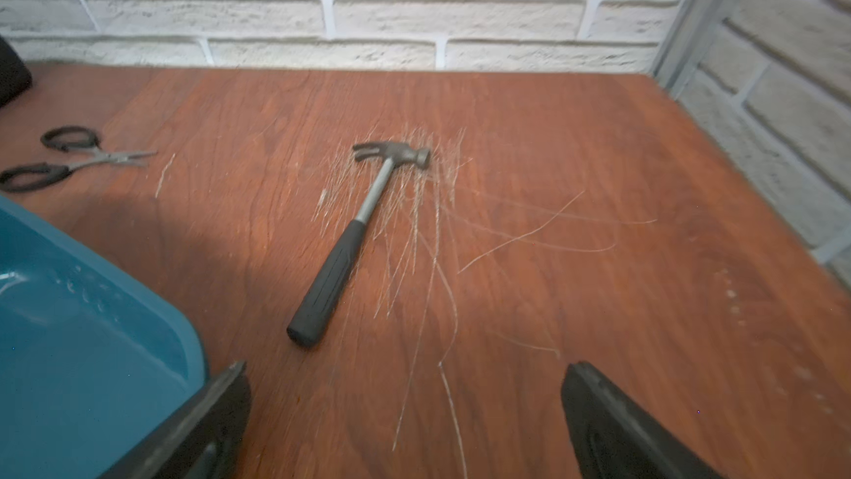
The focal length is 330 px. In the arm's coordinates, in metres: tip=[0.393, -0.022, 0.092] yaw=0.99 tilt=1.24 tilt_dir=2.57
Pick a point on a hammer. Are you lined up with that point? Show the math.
Hammer: at (314, 312)
Spot straight below the gripper: (416, 446)
Offset right in the image: about -0.057 m
Offset up in the image: about 0.056 m
Image right, in the arm's axes = (cos(yaw), sin(yaw)) = (cos(0.99), sin(0.99)) = (0.549, 0.836)
Image up, in the arm's axes = (-sin(yaw), cos(yaw)) = (-0.836, 0.549)
Move = offset right * image right + offset up * image up = -0.057 * (0.549, 0.836) + 0.056 * (-0.836, 0.549) = (-0.078, -0.017) m
Target = tip + move = (0.393, -0.022) + (-0.078, -0.017) = (0.315, -0.039) m
Length of the move = sqrt((-0.078)^2 + (-0.017)^2) = 0.080 m
Lined up (within 0.02 m)? 0.080 >= 0.02, so no
